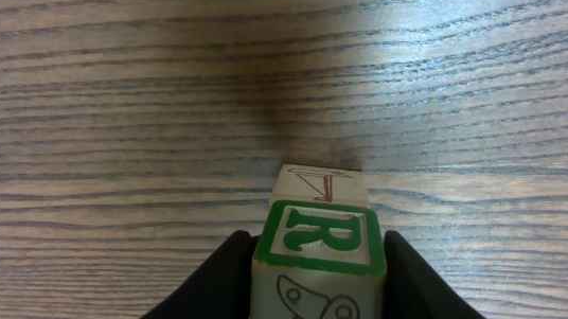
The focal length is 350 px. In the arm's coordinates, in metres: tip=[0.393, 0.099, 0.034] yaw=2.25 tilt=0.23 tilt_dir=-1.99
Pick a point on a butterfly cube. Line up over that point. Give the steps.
Butterfly cube: pixel (319, 264)
Where the gripper would land: (303, 250)
Offset right in the image ≈ 0.006 m
Offset up in the image ≈ 0.008 m, ignoring height (the point only appears below the landing spot because of the viewpoint)
Image right, in the arm's axes = (cos(yaw), sin(yaw)) = (cos(2.25), sin(2.25)) = (-0.628, 0.778)
Image up, in the arm's axes = (-sin(yaw), cos(yaw)) = (-0.778, -0.628)
Move = offset right × image right + offset up × image up = 0.006 × (-0.628, 0.778) + 0.008 × (-0.778, -0.628) = (-0.010, 0.000) m
Goal = tip + move = (0.393, 0.099) + (-0.010, 0.000) = (0.383, 0.099) m
Length of the move = √((-0.010)² + 0.000²) = 0.010 m
Lined up to begin with (within 0.02 m)? 0.010 < 0.02, so yes
